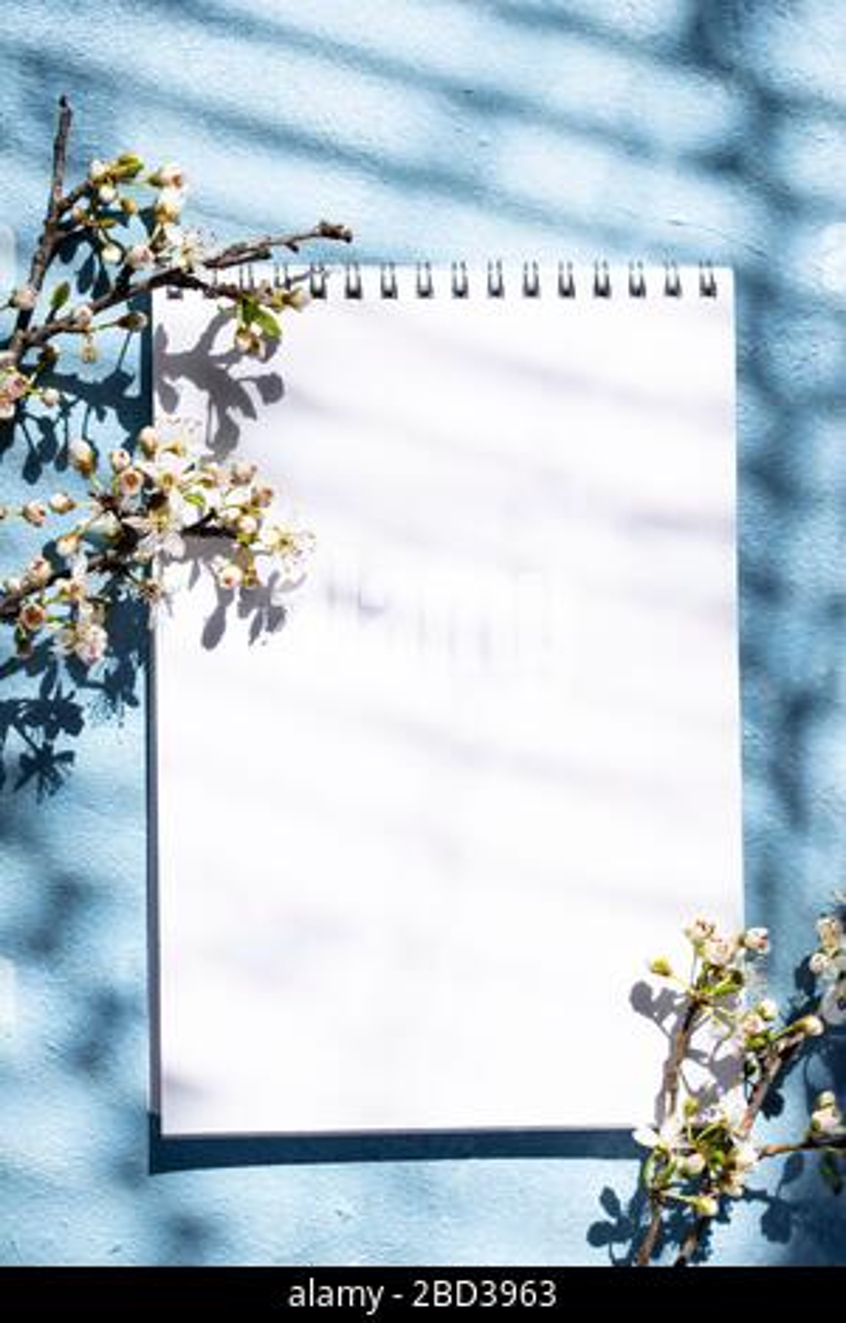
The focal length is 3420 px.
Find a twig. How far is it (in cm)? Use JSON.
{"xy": [666, 1112], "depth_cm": 86.4}
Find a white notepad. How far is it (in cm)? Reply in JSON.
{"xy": [449, 709], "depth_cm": 86.4}
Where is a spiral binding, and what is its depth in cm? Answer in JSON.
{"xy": [461, 280], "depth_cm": 86.3}
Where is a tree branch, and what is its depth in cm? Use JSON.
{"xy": [187, 280], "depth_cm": 85.2}
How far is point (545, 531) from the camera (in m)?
0.864
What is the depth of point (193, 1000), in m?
0.861
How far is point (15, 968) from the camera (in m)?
0.865
